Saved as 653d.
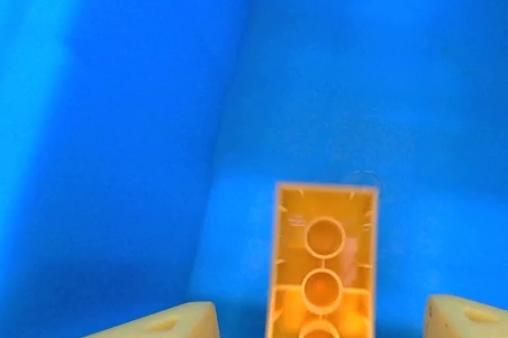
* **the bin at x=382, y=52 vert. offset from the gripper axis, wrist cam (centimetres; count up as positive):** 3
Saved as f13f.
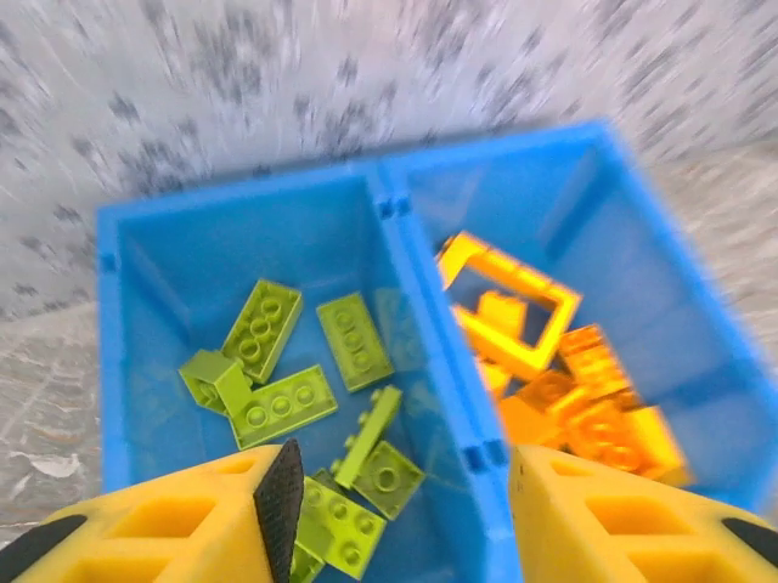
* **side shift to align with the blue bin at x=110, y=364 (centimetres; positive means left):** 13
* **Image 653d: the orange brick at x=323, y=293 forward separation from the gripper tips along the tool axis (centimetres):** 3
